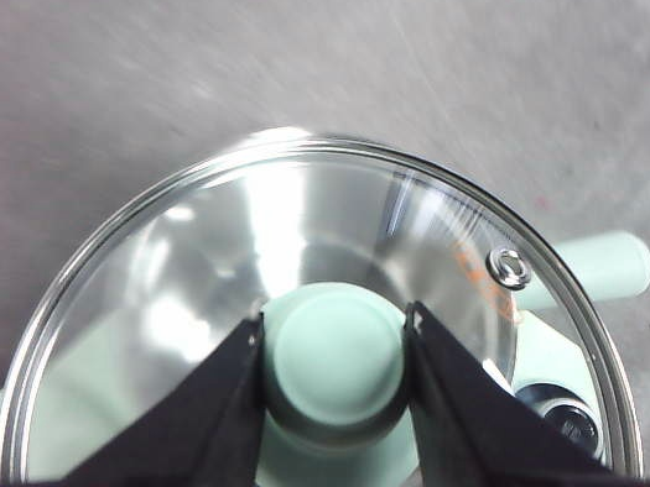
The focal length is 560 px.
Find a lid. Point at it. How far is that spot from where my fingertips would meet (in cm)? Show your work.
Where the fingertips would meet: pixel (340, 325), depth ≈ 12.3 cm
Lid: pixel (295, 209), depth ≈ 17.5 cm
Ahead = object depth - fingertip depth = 17.5 - 12.3 = 5.2 cm
Right of the fingertips ≈ -1.4 cm
Down from the fingertips ≈ -2.4 cm
Total distance = sqrt(ahead^2 + right^2 + down^2) = sqrt(5.2^2 + (-1.4)^2 + (-2.4)^2) = 5.9 cm
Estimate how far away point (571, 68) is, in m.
0.47
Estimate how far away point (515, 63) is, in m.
0.47
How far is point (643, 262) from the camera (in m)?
0.26
